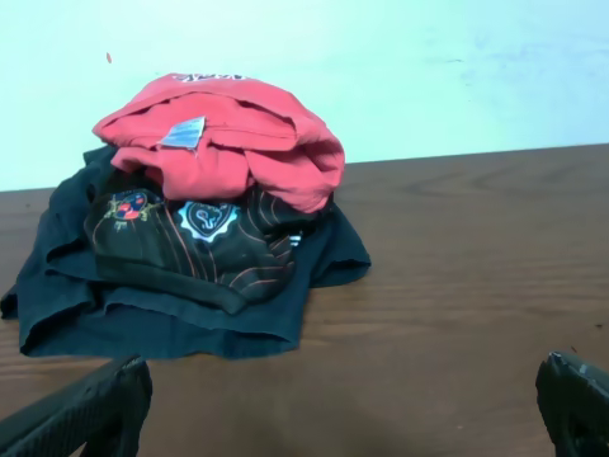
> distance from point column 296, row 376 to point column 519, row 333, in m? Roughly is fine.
The straight-line distance between point column 296, row 376 and point column 519, row 333 is 0.18 m.
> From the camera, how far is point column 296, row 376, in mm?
Seen from the camera, point column 296, row 376 lies at a depth of 298 mm.
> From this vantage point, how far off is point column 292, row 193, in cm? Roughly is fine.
The estimated depth of point column 292, row 193 from the camera is 36 cm.
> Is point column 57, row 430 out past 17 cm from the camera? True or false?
False
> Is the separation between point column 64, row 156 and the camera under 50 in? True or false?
True
